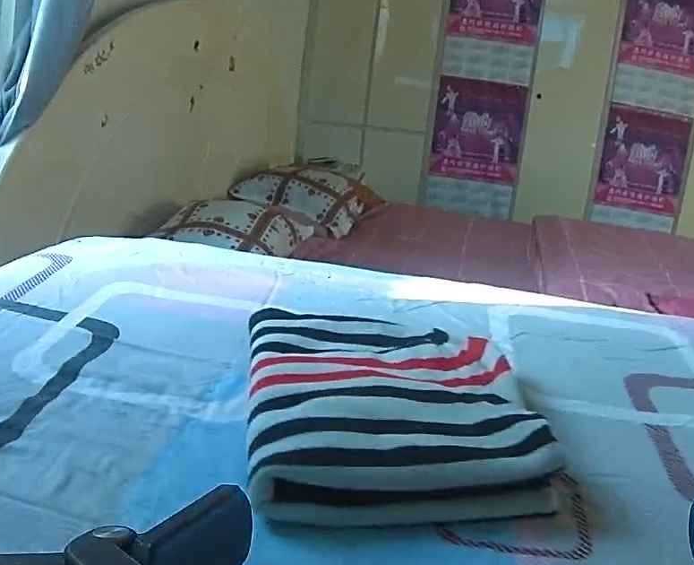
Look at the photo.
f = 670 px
Order the spot at <228, 129> and the spot at <53, 395> by distance to the camera: which is closest? Return JSON. -> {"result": "spot at <53, 395>"}
Please report the distance between the lens and the spot at <569, 257>. Use m. Return JSON. -> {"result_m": 1.88}
i need the depth for the spot at <599, 157>
Use m. Return JSON. -> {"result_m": 2.82}
How much distance separates the camera from the spot at <249, 325>, in m? Return JSON. -> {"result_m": 0.67}
Estimate depth: the spot at <544, 383>. Use m. Return JSON. -> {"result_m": 0.65}
